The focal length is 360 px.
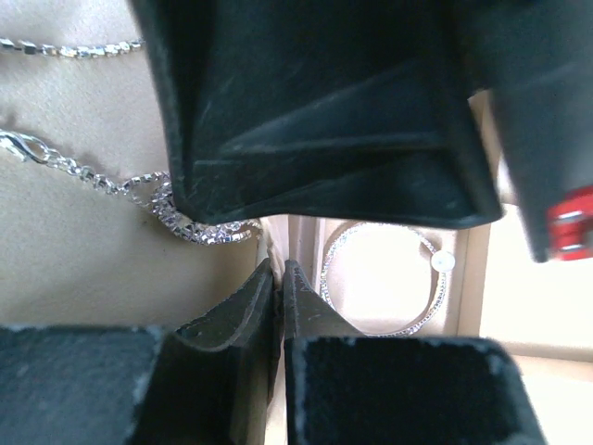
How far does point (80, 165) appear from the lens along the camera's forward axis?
0.081 metres

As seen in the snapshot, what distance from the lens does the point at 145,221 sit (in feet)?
0.327

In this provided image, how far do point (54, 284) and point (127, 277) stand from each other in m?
0.020

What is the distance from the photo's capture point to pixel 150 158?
0.100m

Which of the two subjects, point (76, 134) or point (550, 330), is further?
point (550, 330)

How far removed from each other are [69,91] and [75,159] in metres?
0.015

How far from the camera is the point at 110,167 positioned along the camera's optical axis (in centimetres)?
8.9

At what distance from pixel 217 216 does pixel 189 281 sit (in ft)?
0.120

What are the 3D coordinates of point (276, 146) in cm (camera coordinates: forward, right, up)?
(6.6, -0.3, 1.4)

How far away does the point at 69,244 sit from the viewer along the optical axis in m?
0.080

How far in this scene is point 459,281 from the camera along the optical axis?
199 millimetres

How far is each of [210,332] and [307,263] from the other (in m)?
0.115

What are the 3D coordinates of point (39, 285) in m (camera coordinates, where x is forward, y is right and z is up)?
(0.075, -0.053, -0.013)

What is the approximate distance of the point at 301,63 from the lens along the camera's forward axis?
5.3 centimetres

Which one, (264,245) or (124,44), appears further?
(264,245)

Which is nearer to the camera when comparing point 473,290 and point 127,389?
point 127,389

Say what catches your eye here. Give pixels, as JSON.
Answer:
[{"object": "round wire bangle", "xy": [442, 297]}]

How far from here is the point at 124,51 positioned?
0.091m
